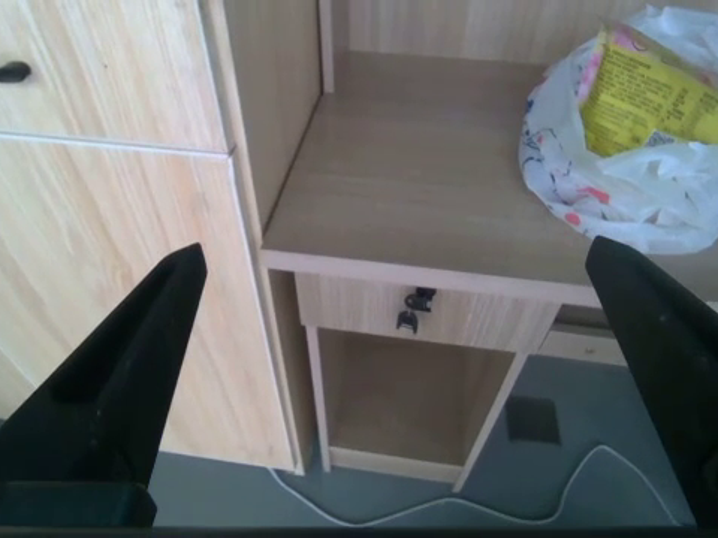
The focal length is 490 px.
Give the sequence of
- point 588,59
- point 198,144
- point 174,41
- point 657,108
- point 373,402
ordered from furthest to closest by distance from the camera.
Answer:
1. point 373,402
2. point 588,59
3. point 657,108
4. point 198,144
5. point 174,41

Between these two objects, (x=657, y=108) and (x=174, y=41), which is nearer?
(x=174, y=41)

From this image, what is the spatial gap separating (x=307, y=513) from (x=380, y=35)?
0.839 meters

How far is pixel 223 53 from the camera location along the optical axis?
0.363 m

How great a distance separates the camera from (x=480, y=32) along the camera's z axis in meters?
0.705

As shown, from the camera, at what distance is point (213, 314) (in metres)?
0.571

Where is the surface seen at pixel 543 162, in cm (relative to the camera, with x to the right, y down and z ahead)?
(19.0, -11.0, 51.2)

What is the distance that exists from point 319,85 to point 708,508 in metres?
0.646

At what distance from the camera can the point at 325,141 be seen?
0.599 m

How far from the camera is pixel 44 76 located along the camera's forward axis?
378mm

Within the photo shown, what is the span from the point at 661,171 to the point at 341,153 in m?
0.327

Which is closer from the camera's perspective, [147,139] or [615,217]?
[147,139]

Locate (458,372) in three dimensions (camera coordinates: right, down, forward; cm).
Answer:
(19.9, 21.1, 98.9)

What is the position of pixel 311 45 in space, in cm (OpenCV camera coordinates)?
(-5.8, -27.0, 59.6)

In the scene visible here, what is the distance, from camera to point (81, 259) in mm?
530

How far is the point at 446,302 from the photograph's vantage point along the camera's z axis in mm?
517

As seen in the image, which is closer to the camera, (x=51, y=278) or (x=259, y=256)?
(x=259, y=256)

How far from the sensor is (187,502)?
91.4 cm

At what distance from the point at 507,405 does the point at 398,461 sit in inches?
11.79

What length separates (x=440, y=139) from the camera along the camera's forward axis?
23.86 inches

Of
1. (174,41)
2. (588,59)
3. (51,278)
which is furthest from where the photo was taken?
(51,278)

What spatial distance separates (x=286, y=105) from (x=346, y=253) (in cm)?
17.6

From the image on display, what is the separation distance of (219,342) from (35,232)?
0.775 ft
